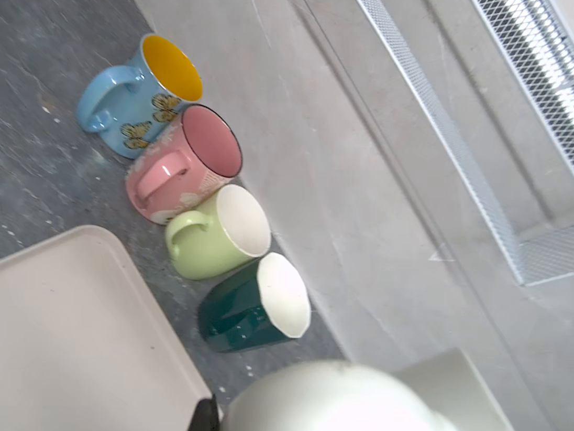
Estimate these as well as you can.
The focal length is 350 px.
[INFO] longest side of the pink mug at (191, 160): 5.4 inches.
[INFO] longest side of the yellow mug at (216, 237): 4.7 inches.
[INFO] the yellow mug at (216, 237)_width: 2.9 inches.
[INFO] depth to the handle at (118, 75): 13.3 inches.
